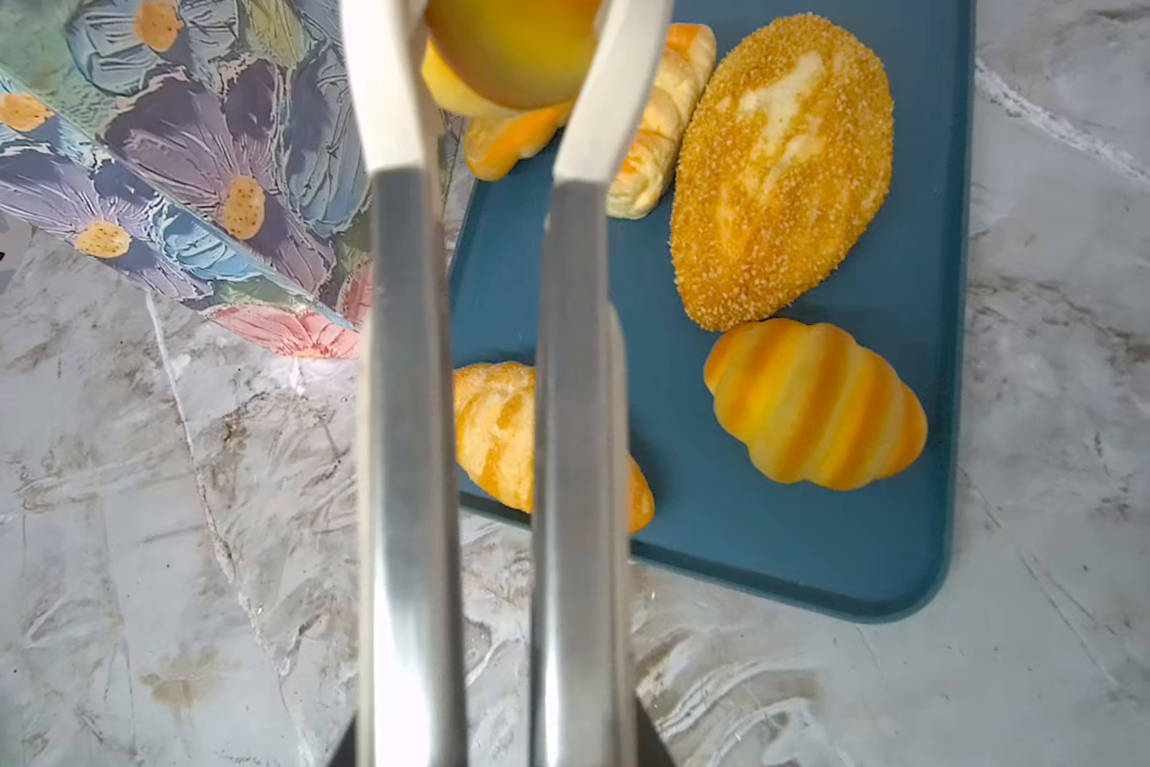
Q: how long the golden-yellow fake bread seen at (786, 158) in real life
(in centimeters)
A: 15.8 cm or so.
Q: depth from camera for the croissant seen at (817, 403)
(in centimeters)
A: Somewhere near 25.6 cm.
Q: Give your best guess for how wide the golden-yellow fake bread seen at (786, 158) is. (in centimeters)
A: Something like 9.7 cm.
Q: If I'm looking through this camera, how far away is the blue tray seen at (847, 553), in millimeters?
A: I'd say 276 mm.
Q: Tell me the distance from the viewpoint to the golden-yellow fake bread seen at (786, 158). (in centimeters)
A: Roughly 28.4 cm from the viewpoint.
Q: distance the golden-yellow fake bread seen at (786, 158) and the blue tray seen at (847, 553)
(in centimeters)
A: It's about 16.9 cm.
